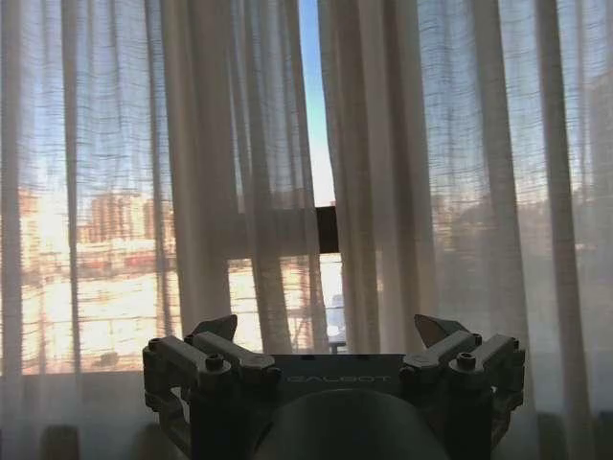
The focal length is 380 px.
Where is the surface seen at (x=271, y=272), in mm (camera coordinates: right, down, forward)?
(-58, 60, 601)

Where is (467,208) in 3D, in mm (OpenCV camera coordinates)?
(248, -41, 584)

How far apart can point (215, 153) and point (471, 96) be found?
418 millimetres

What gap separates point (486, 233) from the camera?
583 millimetres

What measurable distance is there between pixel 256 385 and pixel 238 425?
1.2 centimetres

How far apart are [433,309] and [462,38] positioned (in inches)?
16.83

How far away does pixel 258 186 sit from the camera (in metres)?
0.603

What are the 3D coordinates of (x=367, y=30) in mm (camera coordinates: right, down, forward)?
(93, -321, 588)

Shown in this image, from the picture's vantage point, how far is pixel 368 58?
0.588 metres

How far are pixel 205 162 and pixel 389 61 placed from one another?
332 mm

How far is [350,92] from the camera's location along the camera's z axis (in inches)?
23.09

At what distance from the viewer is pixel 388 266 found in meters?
0.591

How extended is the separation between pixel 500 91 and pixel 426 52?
0.437 feet

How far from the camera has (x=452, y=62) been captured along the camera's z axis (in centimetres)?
59.8

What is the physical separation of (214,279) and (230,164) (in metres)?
0.187

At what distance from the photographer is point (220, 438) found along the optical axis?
108 millimetres

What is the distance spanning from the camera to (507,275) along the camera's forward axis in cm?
59.2

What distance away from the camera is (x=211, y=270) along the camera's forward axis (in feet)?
1.960
